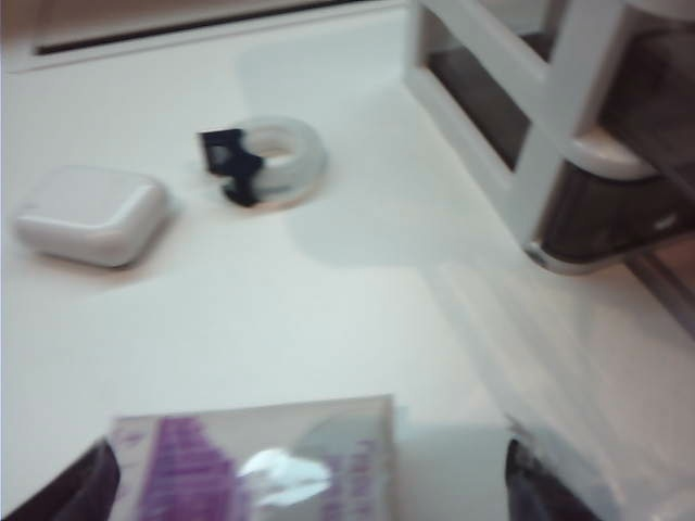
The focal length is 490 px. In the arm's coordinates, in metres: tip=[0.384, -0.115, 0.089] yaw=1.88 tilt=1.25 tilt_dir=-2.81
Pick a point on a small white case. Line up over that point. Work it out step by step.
Small white case: at (95, 216)
Spot straight below the gripper: (323, 505)
Error right in the picture ≈ -0.096 m
Error up in the picture ≈ 0.106 m
Picture right, in the arm's axes = (cos(yaw), sin(yaw)) = (cos(1.88), sin(1.88)) = (-0.304, 0.953)
Picture up, in the arm's axes = (-sin(yaw), cos(yaw)) = (-0.953, -0.304)
Move = error right × picture right + error up × picture up = -0.096 × (-0.304, 0.953) + 0.106 × (-0.953, -0.304) = (-0.072, -0.124) m
Goal = tip + move = (0.384, -0.115) + (-0.072, -0.124) = (0.312, -0.239) m
Length of the move = √((-0.072)² + (-0.124)²) = 0.143 m
Lined up already (within 0.02 m)? 0.143 ≥ 0.02, so no
